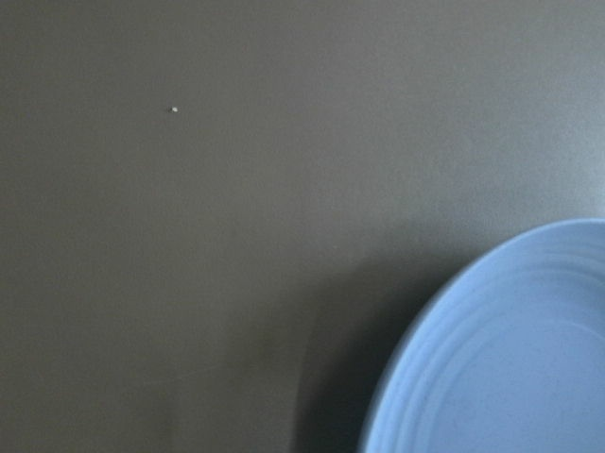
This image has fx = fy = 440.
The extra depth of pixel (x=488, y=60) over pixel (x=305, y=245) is 1.4 inches.
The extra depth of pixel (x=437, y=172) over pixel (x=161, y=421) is 1.7 inches.
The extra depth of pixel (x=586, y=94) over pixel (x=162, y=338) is 2.8 inches.
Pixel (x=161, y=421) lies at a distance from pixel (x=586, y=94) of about 10.0 inches.
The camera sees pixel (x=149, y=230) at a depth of 6.3 inches.
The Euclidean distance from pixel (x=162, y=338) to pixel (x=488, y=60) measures 7.6 inches.
